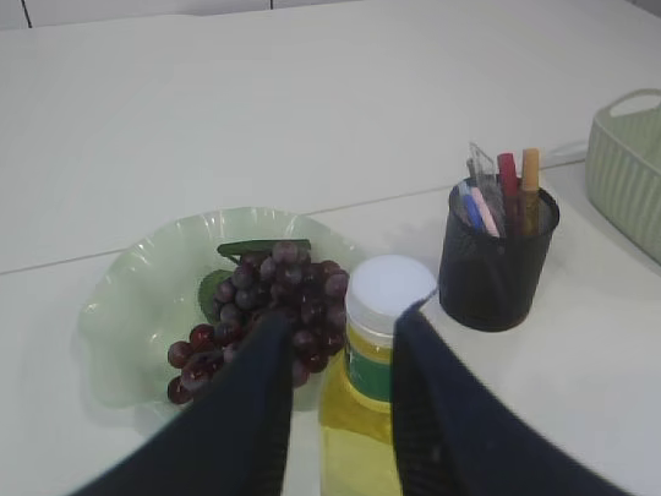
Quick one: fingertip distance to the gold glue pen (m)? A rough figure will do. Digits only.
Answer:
0.38
